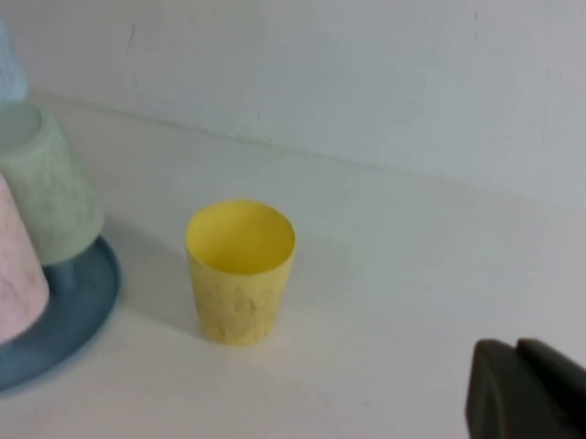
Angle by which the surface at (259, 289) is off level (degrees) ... 86
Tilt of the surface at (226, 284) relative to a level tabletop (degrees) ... 87
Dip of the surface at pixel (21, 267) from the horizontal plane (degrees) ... 83
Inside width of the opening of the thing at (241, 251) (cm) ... 7
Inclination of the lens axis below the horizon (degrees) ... 41
